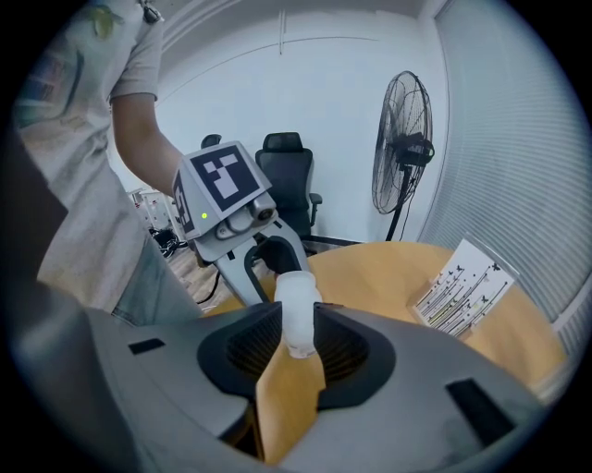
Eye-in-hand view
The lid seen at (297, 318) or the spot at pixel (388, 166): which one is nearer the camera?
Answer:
lid seen at (297, 318)
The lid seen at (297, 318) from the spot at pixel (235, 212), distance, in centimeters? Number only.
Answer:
11.4
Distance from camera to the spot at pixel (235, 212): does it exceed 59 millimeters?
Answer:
Yes.
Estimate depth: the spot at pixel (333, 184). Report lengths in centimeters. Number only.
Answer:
128.5
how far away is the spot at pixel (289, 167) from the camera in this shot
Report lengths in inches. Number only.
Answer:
47.6
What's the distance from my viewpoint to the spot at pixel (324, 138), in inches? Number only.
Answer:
43.1
